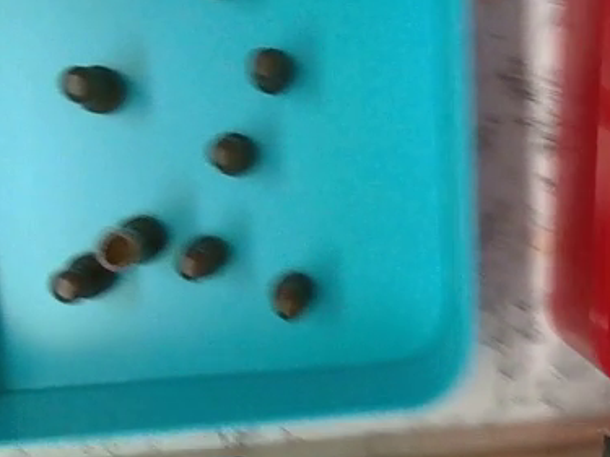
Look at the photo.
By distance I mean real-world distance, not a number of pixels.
range the spot at pixel (391, 347) to the spot at pixel (301, 30): 12 centimeters
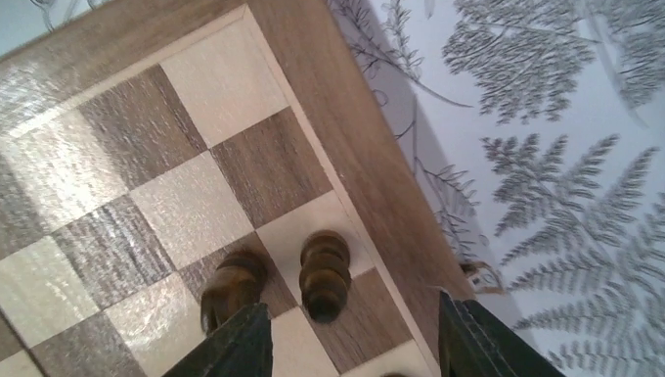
range the spot at pixel (514, 24) to the spot at pixel (313, 220): 11 centimeters
